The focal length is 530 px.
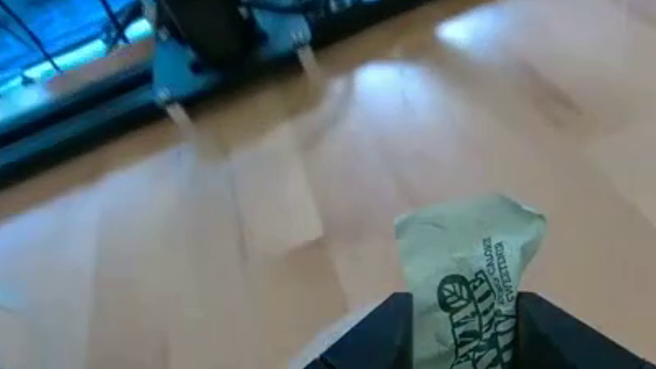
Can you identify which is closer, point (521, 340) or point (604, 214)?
point (521, 340)

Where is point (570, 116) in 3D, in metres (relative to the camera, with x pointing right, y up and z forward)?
(0.139, 0.039, 0.290)

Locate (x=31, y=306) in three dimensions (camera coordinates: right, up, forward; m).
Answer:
(-0.177, -0.074, 0.339)

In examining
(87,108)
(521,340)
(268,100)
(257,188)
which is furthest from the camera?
(87,108)

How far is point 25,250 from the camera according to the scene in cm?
38.2

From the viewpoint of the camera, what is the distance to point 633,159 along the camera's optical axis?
254mm

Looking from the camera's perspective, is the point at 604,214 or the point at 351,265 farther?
the point at 351,265

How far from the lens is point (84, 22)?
2823 mm

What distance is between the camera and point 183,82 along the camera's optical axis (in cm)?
42.3

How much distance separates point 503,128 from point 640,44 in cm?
10.7

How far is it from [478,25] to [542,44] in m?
0.059

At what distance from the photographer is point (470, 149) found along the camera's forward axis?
0.300 m

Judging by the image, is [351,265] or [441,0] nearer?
[351,265]

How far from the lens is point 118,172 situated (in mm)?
413

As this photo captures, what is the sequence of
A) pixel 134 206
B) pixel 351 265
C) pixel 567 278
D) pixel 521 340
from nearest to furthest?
1. pixel 521 340
2. pixel 567 278
3. pixel 351 265
4. pixel 134 206

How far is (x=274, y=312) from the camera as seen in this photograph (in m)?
0.268

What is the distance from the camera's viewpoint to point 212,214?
1.118ft

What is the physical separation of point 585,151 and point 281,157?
189 millimetres

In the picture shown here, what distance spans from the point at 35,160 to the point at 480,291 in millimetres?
427

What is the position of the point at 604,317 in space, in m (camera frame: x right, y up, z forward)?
(0.115, -0.055, 0.203)

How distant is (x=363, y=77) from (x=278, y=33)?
0.265 feet

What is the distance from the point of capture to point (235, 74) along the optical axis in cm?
41.4

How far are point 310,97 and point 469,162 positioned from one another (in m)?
0.146
